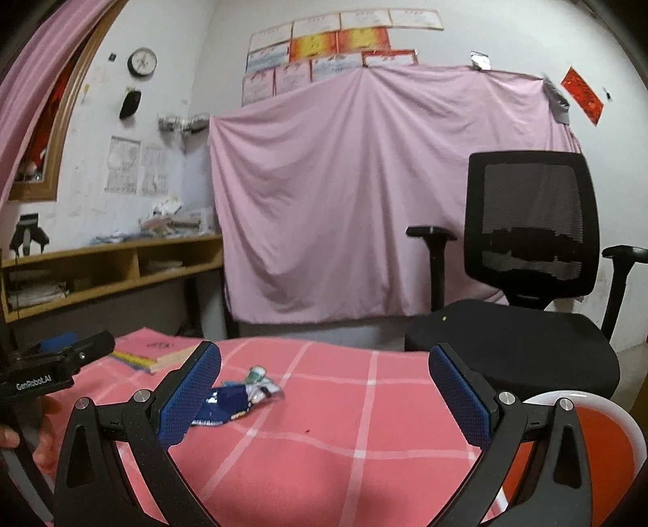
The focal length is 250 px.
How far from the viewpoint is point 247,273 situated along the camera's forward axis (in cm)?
114.6

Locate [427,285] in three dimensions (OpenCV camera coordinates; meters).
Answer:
(0.419, 0.058, 0.928)

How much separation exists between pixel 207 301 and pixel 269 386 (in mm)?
1236

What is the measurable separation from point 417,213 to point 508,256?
16.28 inches

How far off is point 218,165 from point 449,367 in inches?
51.32

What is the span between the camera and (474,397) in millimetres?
65

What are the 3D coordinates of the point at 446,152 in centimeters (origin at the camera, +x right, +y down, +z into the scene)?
(52.2, -49.3, 86.6)

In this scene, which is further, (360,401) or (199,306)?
(199,306)

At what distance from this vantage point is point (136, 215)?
0.968 meters

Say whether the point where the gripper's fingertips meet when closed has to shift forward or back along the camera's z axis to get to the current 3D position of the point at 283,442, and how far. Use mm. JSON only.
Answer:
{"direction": "forward", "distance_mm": 52}

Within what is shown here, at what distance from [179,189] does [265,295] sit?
0.821 meters

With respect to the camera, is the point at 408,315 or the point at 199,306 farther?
the point at 199,306

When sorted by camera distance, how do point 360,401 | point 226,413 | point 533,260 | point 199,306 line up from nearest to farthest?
point 226,413 < point 360,401 < point 533,260 < point 199,306

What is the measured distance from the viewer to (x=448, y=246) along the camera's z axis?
2.956ft

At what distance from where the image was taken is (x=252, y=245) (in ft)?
3.664

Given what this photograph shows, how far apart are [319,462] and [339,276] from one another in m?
0.915

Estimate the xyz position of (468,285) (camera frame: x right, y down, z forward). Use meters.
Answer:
(0.595, 0.061, 0.884)

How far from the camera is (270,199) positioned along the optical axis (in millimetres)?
1102

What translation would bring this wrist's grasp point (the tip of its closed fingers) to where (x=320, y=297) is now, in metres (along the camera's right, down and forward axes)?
(-0.006, 0.084, 0.971)

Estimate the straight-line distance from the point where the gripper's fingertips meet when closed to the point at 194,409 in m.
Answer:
0.075

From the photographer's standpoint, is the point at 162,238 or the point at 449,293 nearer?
the point at 162,238

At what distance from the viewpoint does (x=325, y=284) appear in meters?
1.083

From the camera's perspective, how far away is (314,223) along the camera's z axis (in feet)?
3.469

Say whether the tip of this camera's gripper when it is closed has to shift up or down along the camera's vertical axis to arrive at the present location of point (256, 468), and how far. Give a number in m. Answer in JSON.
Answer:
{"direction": "down", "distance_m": 0.125}

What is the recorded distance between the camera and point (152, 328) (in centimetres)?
106.7

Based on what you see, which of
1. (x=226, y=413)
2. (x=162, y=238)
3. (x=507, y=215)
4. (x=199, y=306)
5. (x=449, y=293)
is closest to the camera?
(x=226, y=413)

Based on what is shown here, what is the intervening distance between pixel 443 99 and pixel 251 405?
1246 mm
